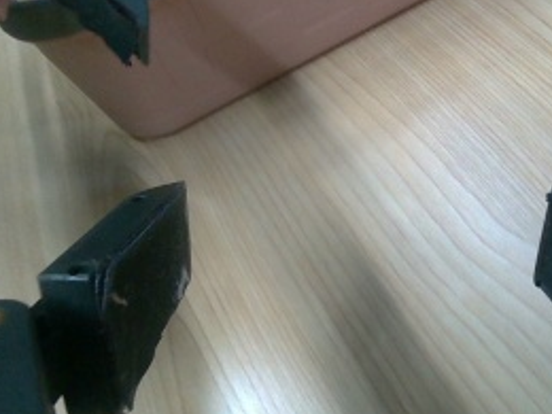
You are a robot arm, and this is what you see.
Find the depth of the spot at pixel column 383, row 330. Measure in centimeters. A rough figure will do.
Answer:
I'd say 16 cm.
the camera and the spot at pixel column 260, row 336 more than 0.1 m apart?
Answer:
Yes
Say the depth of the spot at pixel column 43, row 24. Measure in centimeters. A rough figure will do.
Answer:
Looks like 17 cm.
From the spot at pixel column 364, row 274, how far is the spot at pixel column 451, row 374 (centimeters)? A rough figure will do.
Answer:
I'd say 5 cm.
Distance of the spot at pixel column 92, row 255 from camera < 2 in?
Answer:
No
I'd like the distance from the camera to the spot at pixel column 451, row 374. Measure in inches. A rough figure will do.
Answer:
6 in or so.
